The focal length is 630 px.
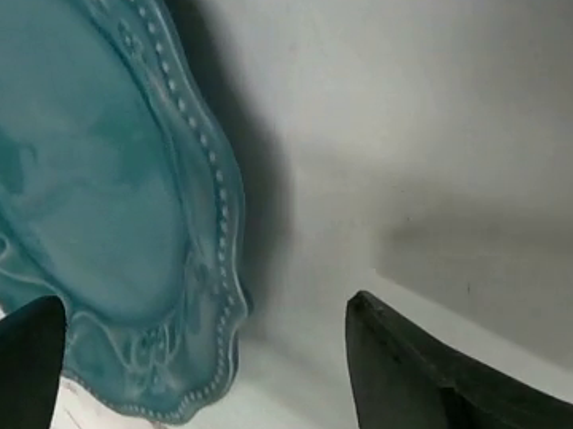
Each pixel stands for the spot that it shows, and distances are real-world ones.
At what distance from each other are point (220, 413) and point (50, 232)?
3.96 inches

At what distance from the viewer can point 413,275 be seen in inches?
6.21

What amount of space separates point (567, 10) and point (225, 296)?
0.107m

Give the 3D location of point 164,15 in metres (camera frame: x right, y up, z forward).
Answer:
(-0.028, 0.046, 0.143)

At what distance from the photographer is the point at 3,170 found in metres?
0.252

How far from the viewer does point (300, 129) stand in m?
0.158

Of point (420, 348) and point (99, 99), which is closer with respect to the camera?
point (420, 348)

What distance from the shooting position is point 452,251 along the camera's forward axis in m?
0.148

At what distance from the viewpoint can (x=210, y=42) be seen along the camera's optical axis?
162mm

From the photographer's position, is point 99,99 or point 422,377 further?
point 99,99

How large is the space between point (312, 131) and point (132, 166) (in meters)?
0.066

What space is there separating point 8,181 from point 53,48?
8.4 cm

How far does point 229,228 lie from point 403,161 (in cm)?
4.7

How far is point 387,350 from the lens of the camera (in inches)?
4.33

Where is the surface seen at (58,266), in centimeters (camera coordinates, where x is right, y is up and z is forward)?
(-9.6, -2.2, 25.7)

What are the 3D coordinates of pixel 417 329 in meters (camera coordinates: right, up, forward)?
(0.024, -0.021, 0.117)

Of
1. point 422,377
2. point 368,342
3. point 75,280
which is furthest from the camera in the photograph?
point 75,280

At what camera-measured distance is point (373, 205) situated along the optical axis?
0.156m

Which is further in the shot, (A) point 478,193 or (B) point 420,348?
(A) point 478,193

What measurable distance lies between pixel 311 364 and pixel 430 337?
91mm

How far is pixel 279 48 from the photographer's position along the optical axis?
0.493 ft

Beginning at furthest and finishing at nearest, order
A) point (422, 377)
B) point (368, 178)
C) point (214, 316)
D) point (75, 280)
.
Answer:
point (75, 280) → point (214, 316) → point (368, 178) → point (422, 377)

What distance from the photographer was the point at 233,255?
0.165 m
